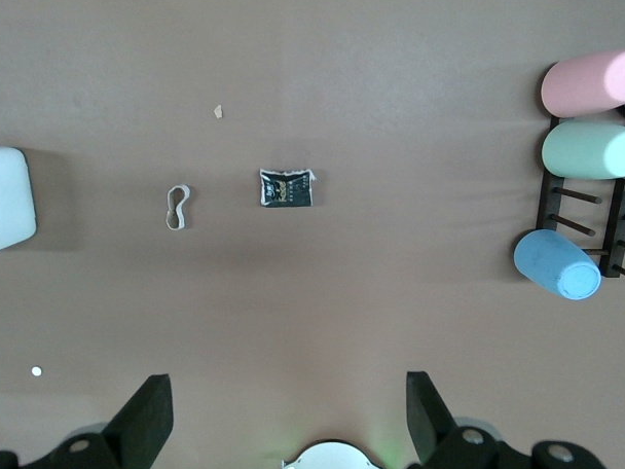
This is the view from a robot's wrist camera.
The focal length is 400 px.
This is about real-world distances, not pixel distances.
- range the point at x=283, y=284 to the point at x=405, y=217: 222 mm
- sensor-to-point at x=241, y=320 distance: 670 mm
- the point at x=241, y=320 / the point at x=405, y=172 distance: 359 mm
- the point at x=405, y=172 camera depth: 589 mm
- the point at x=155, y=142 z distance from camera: 595 mm
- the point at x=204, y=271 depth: 648 mm
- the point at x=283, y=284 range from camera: 649 mm
